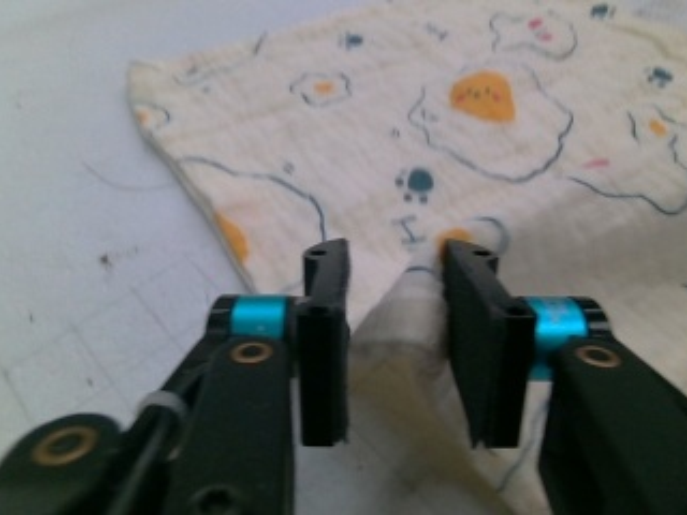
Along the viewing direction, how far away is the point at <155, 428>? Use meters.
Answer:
0.061 m
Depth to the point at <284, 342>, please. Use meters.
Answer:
0.080 m
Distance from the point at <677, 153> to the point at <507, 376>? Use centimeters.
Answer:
12.6 cm
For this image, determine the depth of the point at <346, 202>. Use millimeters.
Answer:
174 mm
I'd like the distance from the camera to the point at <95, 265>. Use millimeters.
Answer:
152 mm
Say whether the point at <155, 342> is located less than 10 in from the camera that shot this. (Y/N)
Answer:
Y
